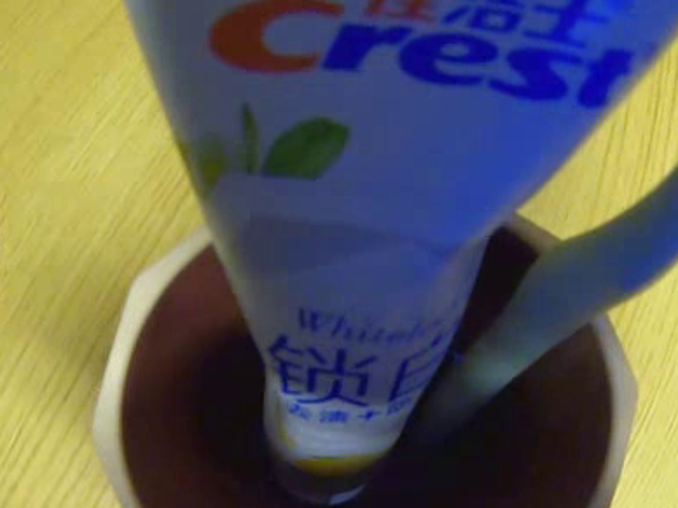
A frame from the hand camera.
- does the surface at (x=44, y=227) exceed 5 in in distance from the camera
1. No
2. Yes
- 2. Yes
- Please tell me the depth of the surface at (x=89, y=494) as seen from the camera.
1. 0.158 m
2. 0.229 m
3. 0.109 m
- 1. 0.158 m
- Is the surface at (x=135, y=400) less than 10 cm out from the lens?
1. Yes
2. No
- 1. Yes
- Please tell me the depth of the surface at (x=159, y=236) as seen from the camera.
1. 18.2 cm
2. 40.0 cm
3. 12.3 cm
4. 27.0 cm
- 1. 18.2 cm
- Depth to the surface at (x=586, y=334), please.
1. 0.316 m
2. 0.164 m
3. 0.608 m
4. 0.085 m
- 4. 0.085 m
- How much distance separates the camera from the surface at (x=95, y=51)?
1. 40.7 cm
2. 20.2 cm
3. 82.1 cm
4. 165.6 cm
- 2. 20.2 cm
